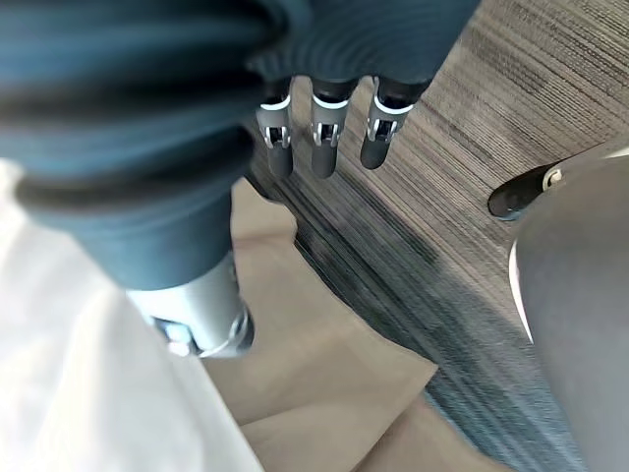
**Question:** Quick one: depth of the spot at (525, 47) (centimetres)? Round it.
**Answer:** It's roughly 46cm from the lens.

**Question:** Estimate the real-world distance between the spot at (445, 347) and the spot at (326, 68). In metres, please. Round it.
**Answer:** Approximately 0.65m.

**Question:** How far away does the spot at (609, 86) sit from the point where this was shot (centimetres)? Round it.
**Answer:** Its depth is about 41cm.

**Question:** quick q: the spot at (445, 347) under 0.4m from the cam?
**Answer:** no

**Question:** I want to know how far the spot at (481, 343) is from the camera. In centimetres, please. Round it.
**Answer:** About 57cm from the camera.

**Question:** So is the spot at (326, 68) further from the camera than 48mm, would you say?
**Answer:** yes

